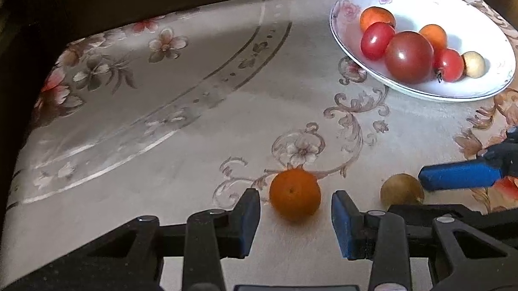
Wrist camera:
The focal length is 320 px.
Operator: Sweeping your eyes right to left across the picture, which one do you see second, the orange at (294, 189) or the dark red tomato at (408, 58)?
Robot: the orange
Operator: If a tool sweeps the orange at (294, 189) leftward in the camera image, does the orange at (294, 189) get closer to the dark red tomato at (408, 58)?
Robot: no
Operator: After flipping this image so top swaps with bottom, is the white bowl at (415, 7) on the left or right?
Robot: right
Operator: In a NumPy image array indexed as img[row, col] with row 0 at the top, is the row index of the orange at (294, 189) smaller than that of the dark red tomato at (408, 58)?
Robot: no
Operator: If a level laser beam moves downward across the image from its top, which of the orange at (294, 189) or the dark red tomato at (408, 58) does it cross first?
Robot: the dark red tomato
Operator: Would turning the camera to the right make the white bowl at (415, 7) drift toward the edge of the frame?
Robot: no
